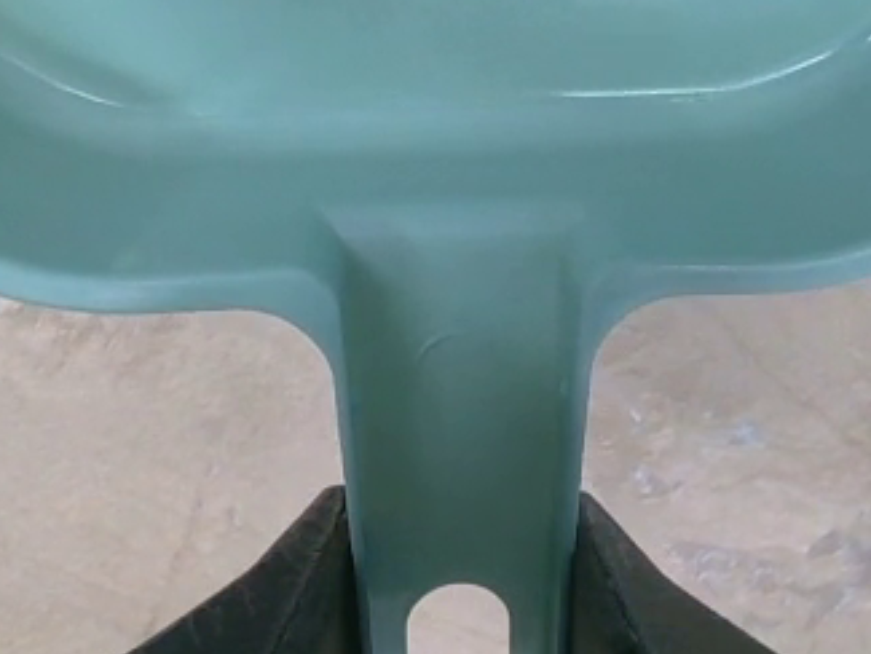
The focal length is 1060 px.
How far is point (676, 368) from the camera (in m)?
0.223
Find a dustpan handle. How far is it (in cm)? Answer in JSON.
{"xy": [462, 368], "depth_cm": 10.9}
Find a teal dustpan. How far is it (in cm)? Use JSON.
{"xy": [443, 46], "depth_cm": 11.7}
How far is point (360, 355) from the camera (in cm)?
10.8
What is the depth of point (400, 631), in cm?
12.6
